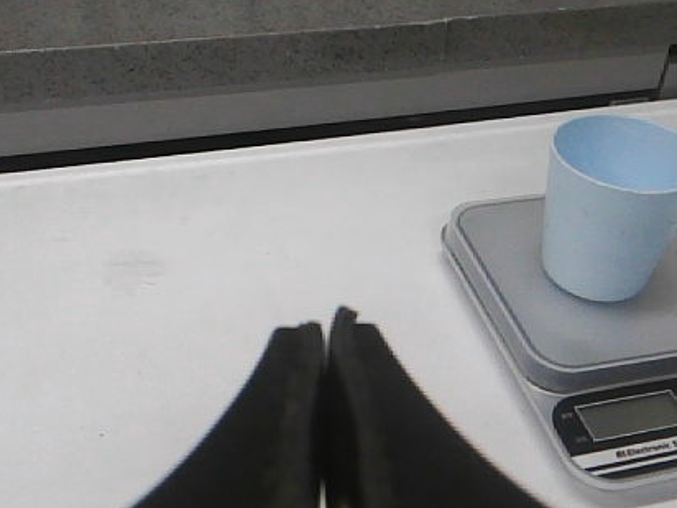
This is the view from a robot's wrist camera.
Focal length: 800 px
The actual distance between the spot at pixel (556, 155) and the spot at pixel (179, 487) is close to 36.6 centimeters.
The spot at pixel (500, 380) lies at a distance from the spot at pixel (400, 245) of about 12.6 centimeters.
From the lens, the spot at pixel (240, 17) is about 59.1 centimeters away.
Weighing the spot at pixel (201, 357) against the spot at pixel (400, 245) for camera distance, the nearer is the spot at pixel (201, 357).
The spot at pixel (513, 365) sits 43.9 centimeters from the camera.
